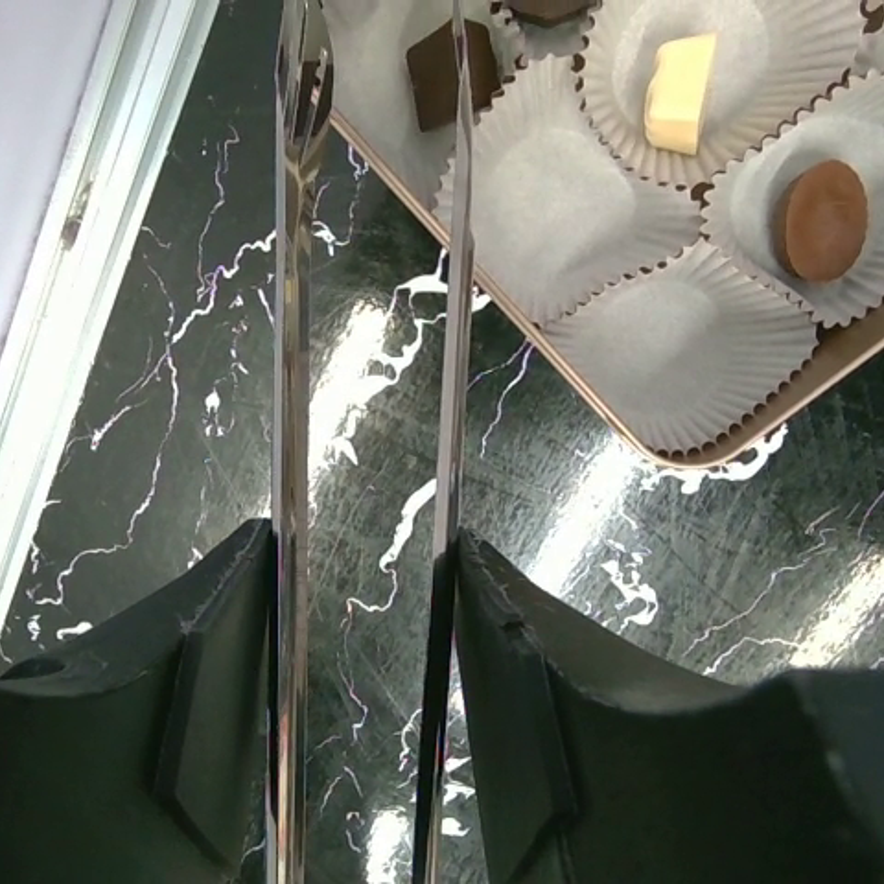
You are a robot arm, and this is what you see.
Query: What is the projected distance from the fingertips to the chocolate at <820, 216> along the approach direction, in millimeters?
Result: ~118 mm
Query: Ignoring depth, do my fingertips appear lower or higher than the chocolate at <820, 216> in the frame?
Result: lower
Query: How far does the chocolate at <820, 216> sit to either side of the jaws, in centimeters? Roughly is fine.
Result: right by 14 cm
